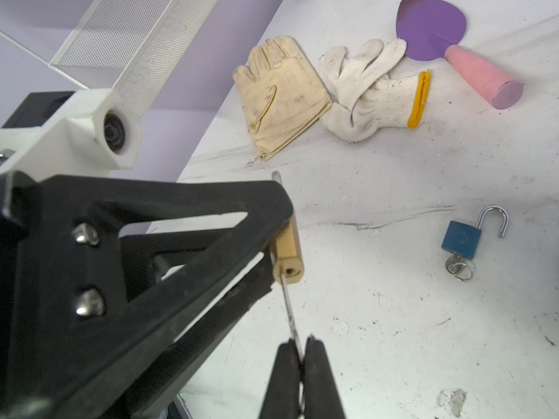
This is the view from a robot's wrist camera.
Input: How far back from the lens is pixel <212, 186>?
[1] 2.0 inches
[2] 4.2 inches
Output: 2
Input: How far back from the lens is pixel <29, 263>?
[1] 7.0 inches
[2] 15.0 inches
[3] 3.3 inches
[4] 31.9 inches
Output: 3
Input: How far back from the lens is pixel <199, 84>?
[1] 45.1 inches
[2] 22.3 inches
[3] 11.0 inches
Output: 2
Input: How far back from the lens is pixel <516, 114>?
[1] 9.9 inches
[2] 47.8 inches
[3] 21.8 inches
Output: 1
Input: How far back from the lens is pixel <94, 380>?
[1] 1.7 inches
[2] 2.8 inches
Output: 2
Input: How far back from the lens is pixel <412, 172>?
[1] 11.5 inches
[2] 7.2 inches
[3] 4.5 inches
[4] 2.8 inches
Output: 1
